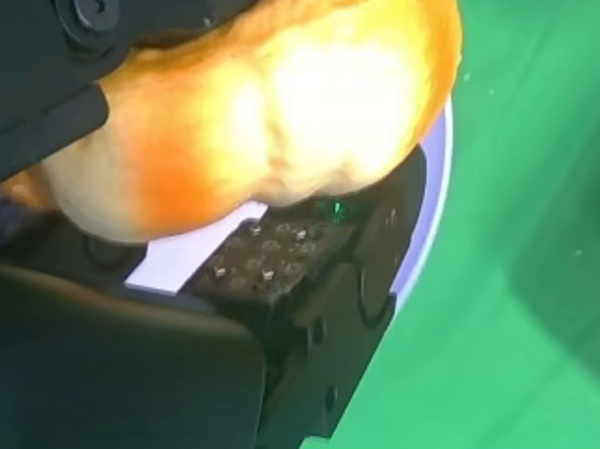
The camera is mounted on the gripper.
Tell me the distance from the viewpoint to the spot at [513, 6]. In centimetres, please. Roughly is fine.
About 25 centimetres from the camera.
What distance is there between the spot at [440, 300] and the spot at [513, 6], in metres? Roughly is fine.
About 0.12 metres, straight-line.
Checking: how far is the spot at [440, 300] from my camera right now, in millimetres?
Roughly 299 millimetres from the viewpoint.
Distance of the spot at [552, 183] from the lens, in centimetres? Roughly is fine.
I'd estimate 30 centimetres.
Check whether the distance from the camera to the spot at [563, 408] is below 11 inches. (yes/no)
no
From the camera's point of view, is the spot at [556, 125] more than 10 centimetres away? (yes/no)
yes
